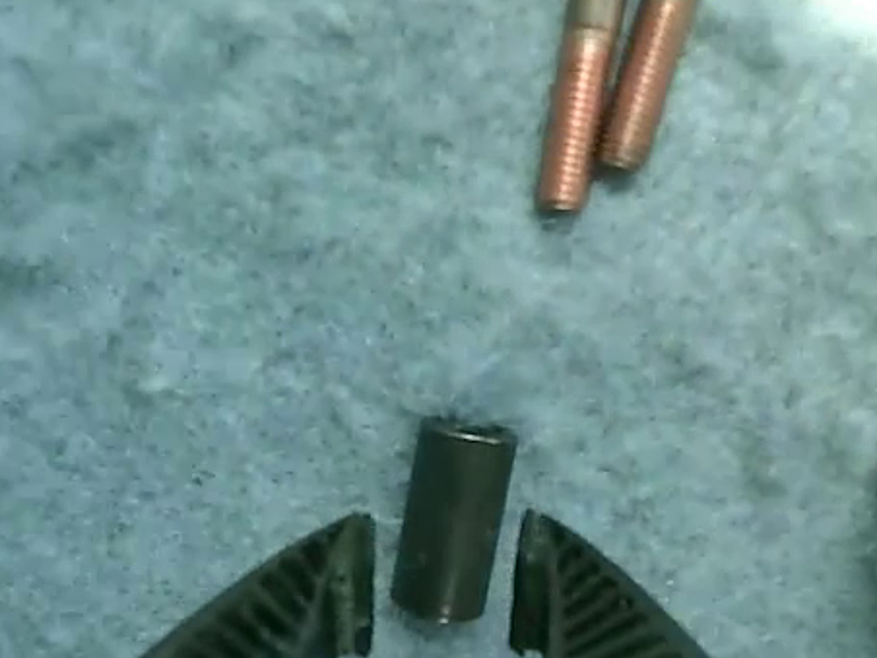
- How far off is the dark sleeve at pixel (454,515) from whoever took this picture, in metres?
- roughly 0.150 m
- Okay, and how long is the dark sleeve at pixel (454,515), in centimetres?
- roughly 3.5 cm
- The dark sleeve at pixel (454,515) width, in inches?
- roughly 0.7 in
